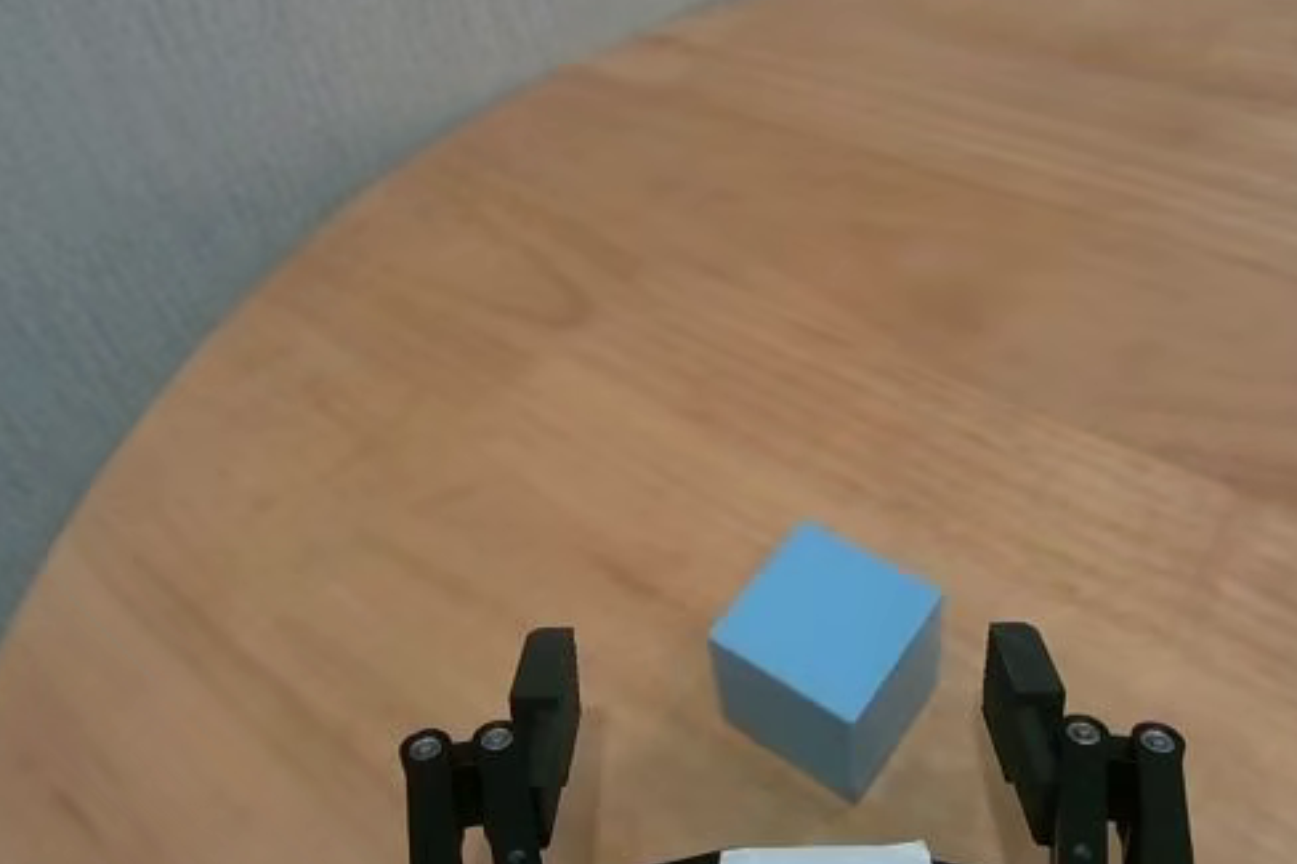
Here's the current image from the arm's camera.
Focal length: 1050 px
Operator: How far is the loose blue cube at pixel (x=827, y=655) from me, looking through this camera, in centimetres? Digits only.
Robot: 17.2
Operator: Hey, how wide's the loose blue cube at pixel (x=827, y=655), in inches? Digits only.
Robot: 1.6
